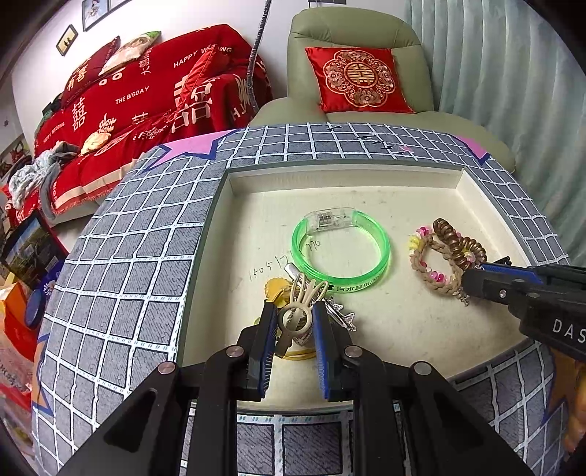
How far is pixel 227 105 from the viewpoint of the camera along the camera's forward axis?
0.65 metres

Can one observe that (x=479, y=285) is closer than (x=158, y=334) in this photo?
Yes

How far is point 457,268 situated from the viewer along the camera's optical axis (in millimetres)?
148

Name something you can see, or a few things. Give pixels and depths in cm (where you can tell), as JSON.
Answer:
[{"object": "brown coil hair tie", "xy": [453, 241]}, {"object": "green bangle", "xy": [380, 241]}, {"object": "green armchair", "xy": [351, 48]}, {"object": "beige hair clip", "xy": [305, 293], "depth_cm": 13.9}, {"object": "cream tray", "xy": [256, 205], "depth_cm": 22.6}, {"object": "red-covered sofa", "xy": [147, 99], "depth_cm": 97.4}]

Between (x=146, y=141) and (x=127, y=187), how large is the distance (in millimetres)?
668

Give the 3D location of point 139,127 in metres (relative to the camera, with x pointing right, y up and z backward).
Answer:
(-0.791, 0.622, -0.814)

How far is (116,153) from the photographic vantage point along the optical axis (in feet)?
2.41

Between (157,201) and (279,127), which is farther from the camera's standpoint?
(279,127)

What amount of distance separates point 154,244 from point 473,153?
1.856ft

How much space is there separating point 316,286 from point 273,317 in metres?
0.04

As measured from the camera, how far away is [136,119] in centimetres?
102.1

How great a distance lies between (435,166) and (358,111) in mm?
708

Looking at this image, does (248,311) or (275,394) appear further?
(248,311)

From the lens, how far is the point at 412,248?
0.570ft

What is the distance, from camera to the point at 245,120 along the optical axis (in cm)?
69.6

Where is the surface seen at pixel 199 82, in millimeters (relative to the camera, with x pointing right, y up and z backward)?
(-402, 703, -687)

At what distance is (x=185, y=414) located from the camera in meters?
0.06

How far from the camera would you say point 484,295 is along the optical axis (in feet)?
0.34
